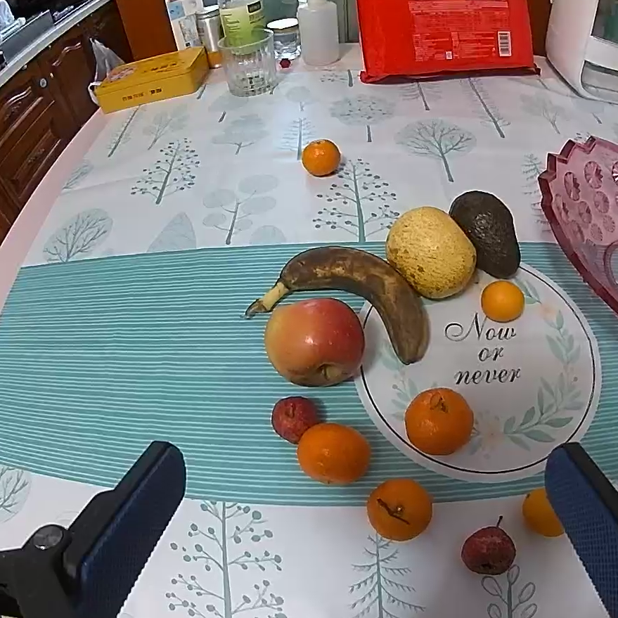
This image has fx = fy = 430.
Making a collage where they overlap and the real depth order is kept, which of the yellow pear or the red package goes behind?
the red package
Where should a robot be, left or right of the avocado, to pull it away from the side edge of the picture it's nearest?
left
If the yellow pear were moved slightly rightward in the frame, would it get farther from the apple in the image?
yes
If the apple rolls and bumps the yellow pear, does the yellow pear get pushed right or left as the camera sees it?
right
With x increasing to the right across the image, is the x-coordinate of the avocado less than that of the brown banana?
no
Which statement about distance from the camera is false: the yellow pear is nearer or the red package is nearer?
the red package is nearer
